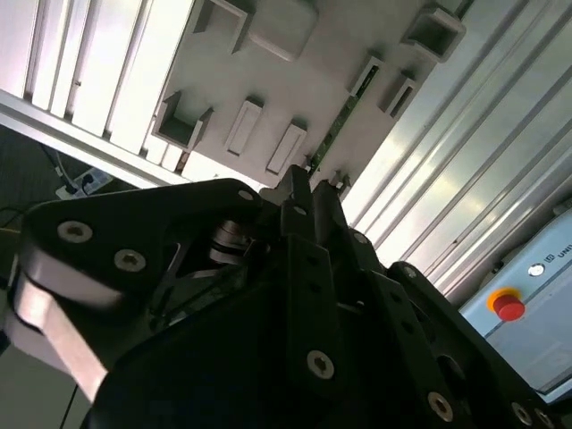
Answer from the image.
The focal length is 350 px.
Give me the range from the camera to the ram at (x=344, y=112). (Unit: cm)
32.3
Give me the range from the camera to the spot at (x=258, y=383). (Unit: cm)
6.3
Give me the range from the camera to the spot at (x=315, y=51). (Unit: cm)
30.9
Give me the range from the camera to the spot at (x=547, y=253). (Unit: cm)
37.1
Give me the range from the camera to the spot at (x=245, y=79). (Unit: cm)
32.2
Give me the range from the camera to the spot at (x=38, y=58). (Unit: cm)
32.6
